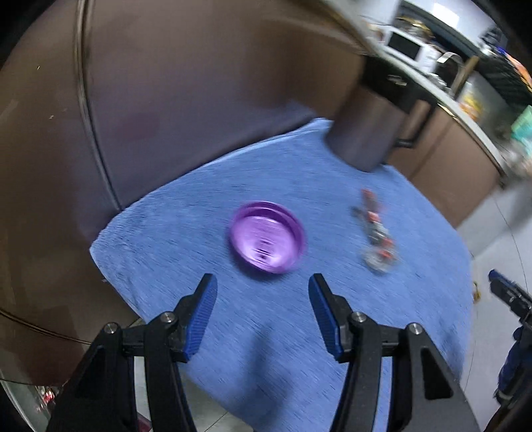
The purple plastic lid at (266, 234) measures 8.1 cm across.
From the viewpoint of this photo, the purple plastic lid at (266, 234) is 22.2 cm away.
